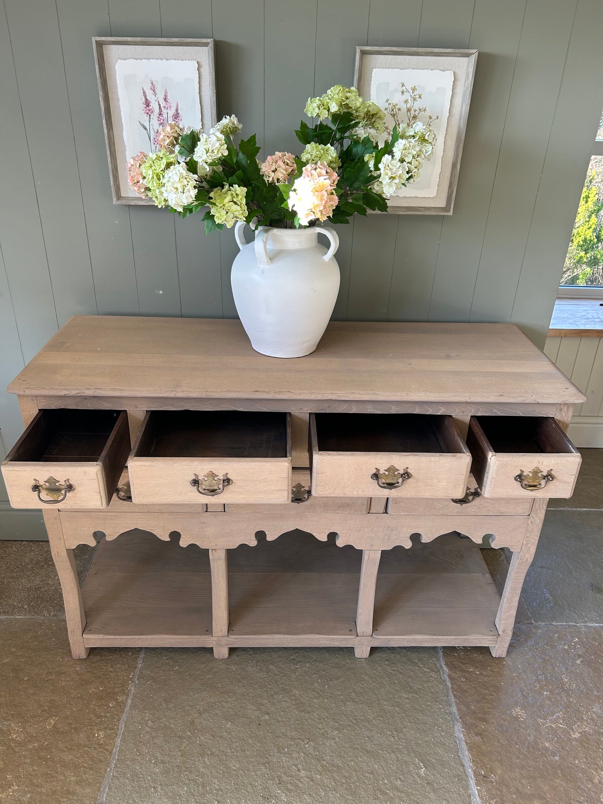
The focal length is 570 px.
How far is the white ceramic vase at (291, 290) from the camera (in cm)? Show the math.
Endpoints: (284, 228), (285, 358)
Physical size: about 31.9 cm
Size in the image = sqrt((285 - 284)^2 + (358 - 228)^2) = 130 px
Distance from the camera = focal length * physical size / size in the image = 570 * 31.9 / 130 = 139.9 cm
